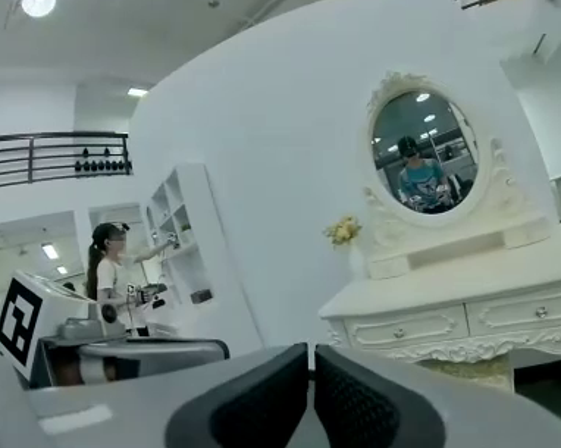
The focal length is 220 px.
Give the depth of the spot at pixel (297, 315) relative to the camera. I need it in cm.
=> Its depth is about 138.0 centimetres.
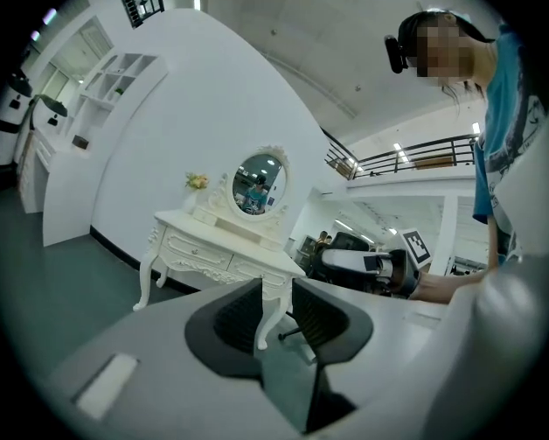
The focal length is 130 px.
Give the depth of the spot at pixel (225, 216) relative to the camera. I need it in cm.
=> Its depth is about 102.6 centimetres.
